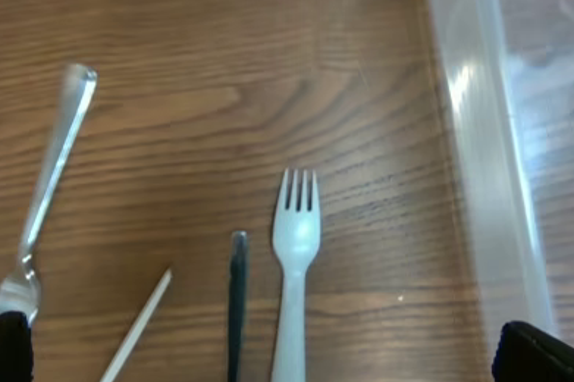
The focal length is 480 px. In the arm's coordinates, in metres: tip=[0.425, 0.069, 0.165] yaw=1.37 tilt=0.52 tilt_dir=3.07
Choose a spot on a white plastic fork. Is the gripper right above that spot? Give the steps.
White plastic fork: at (295, 240)
Spot straight below the gripper: (286, 248)
Offset right in the image ≈ 0.005 m
Offset up in the image ≈ 0.004 m
Image right, in the arm's axes = (cos(yaw), sin(yaw)) = (cos(1.37), sin(1.37)) = (0.199, 0.980)
Image up, in the arm's axes = (-sin(yaw), cos(yaw)) = (-0.980, 0.199)
Move = offset right × image right + offset up × image up = 0.005 × (0.199, 0.980) + 0.004 × (-0.980, 0.199) = (-0.003, 0.006) m
New position = tip + move = (0.425, 0.069) + (-0.003, 0.006) = (0.422, 0.075) m
Length of the move = √((-0.003)² + 0.006²) = 0.007 m
Lined up (within 0.02 m)? 0.007 < 0.02, so yes
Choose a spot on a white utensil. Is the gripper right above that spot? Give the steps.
White utensil: at (119, 359)
Spot straight below the gripper: (286, 248)
Offset right in the image ≈ -0.094 m
Offset up in the image ≈ -0.064 m
Image right, in the arm's axes = (cos(yaw), sin(yaw)) = (cos(1.37), sin(1.37)) = (0.199, 0.980)
Image up, in the arm's axes = (-sin(yaw), cos(yaw)) = (-0.980, 0.199)
Move = offset right × image right + offset up × image up = -0.094 × (0.199, 0.980) + (-0.064) × (-0.980, 0.199) = (0.044, -0.105) m
New position = tip + move = (0.425, 0.069) + (0.044, -0.105) = (0.469, -0.036) m
Length of the move = √(0.044² + (-0.105)²) = 0.114 m
Lined up (within 0.02 m)? 0.114 ≥ 0.02, so no
